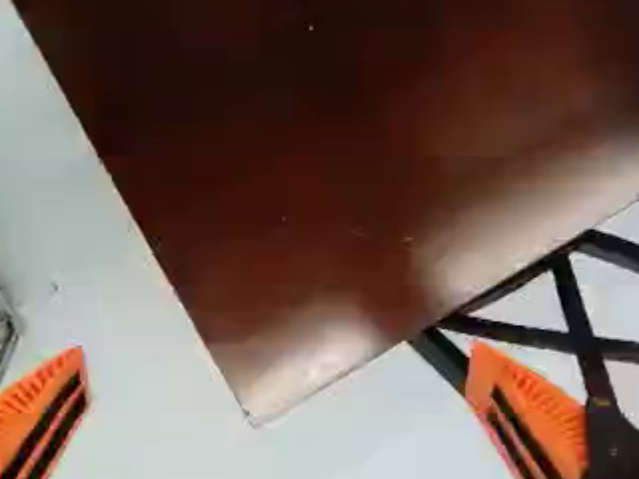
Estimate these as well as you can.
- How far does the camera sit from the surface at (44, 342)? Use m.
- Roughly 0.975 m
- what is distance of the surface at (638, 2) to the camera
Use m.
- Roughly 0.416 m
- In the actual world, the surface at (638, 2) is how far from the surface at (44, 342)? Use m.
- Roughly 1.099 m
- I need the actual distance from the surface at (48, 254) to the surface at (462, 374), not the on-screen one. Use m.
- Roughly 0.813 m
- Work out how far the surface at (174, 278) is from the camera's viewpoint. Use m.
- Roughly 0.320 m
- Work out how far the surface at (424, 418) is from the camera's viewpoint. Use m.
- Roughly 1.439 m
